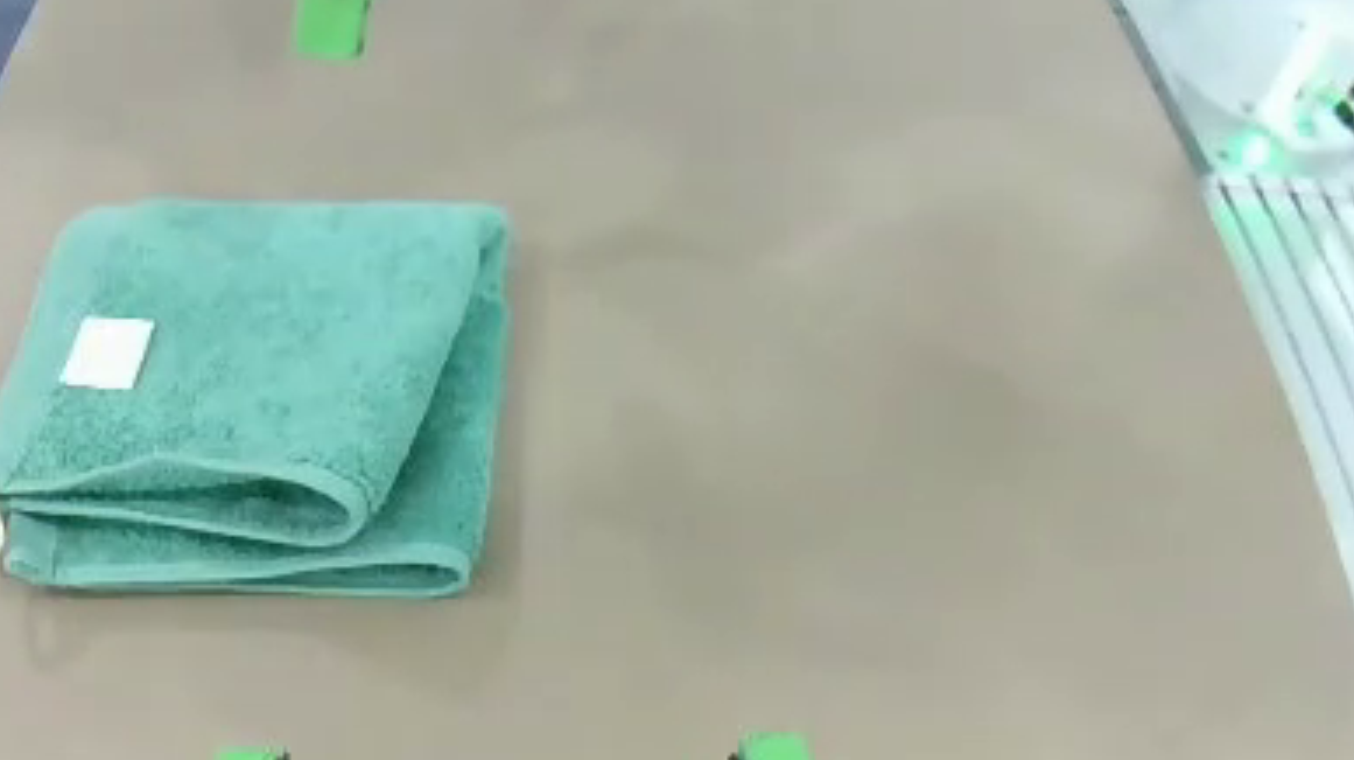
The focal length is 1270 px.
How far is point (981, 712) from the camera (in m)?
0.40
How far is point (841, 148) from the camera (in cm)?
55.4
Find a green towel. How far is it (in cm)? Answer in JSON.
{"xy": [299, 436], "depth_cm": 44.0}
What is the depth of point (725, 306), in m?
0.50
